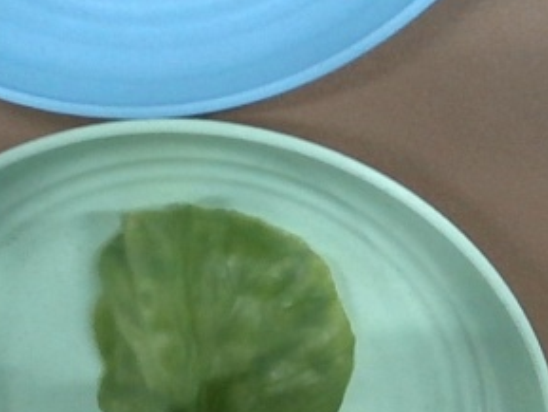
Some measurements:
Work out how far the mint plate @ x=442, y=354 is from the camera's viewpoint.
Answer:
20 cm
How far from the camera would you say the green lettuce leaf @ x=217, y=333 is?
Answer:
19 cm
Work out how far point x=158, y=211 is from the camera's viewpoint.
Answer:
19 cm
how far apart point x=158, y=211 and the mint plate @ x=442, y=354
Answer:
9 cm
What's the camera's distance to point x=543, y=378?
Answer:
18 cm
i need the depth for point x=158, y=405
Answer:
19 cm
